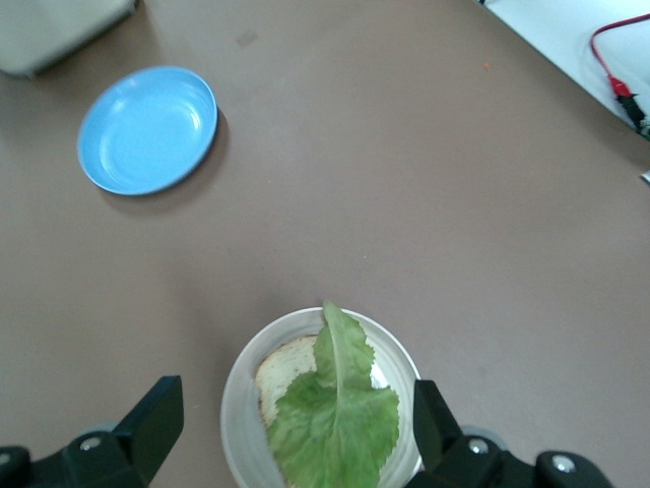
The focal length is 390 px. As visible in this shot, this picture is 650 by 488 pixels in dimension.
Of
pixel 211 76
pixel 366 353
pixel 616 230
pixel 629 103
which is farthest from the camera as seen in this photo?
pixel 211 76

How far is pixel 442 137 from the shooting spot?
1.566ft

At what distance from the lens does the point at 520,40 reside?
20.00 inches

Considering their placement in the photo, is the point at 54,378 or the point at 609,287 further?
the point at 54,378

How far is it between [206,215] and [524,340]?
386mm

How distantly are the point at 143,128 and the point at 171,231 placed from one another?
16.8 centimetres

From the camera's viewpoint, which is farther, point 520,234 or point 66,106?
point 66,106

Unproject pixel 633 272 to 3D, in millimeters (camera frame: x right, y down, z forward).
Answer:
(309, 28, 393)

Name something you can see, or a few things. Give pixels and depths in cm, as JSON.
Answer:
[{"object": "leaf", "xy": [335, 407], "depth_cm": 36.3}, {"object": "slice", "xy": [281, 368], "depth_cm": 40.3}]

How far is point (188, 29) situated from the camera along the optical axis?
60.8cm

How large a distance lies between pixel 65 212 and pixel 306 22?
43.3 centimetres

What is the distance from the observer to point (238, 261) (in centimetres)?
46.4

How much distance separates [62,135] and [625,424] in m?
0.77

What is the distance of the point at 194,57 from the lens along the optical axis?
58.6cm

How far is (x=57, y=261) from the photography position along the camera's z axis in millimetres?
503

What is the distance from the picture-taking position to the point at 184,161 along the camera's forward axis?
0.52 meters

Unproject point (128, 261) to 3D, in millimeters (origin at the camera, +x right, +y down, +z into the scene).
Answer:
(-248, 20, 487)

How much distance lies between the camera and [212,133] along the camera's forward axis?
1.666 ft
